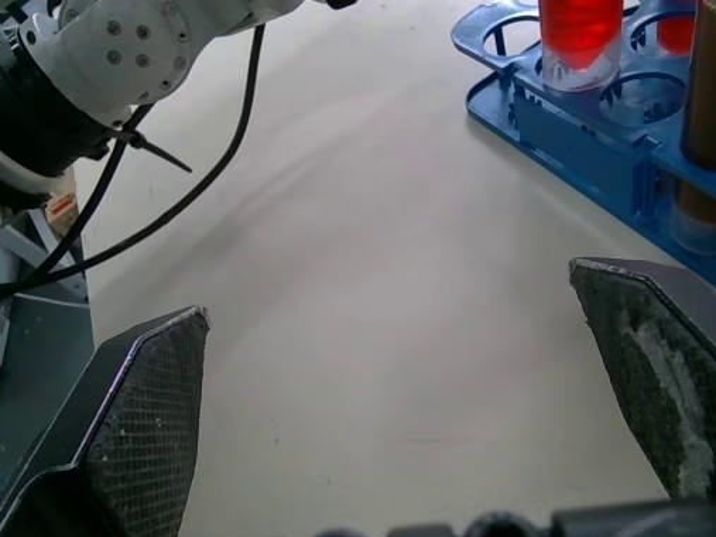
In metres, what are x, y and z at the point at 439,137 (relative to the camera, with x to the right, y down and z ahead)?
(0.042, -0.067, 0.289)

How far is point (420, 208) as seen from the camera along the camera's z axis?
0.26 metres

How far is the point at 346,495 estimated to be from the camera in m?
0.19

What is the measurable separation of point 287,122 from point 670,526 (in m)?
0.32

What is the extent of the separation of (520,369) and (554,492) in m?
0.04

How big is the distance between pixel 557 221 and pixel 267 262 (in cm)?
13.2

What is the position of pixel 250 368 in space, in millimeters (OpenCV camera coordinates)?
(-45, 42, 232)

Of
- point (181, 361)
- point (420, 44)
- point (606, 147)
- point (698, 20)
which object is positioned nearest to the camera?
point (181, 361)

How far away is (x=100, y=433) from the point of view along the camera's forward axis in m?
0.06

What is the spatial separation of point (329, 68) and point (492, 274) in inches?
7.81

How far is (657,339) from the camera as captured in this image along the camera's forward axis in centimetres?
7.5

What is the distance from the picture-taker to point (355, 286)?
0.24m

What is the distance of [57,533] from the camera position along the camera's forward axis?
5.8 centimetres

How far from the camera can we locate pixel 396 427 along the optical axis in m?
0.20

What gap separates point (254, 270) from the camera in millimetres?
267

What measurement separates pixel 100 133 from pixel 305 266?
0.11m

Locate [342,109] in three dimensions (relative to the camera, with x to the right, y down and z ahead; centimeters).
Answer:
(-0.9, -9.3, 32.8)

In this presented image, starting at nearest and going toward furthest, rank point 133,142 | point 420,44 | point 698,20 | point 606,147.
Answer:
point 698,20 < point 606,147 < point 133,142 < point 420,44

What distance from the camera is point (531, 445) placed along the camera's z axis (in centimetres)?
18.2

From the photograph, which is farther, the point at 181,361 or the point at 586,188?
the point at 586,188

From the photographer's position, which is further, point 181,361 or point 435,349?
point 435,349

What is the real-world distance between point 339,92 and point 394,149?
2.77 inches
